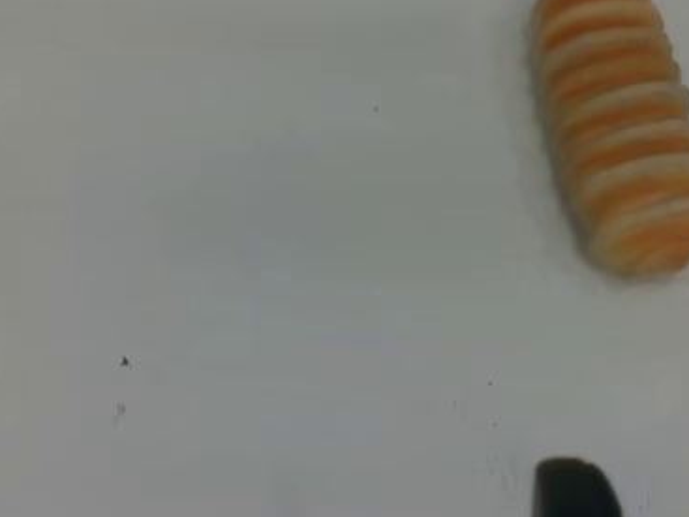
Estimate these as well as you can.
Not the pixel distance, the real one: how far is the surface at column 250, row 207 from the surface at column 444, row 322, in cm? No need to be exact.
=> 10
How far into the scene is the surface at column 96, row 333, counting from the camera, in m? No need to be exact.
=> 0.49
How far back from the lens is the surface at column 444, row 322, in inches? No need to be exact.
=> 20
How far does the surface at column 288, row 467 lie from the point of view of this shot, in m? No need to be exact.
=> 0.47
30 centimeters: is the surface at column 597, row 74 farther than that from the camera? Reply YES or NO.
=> YES
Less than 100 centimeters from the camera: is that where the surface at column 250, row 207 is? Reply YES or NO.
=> YES
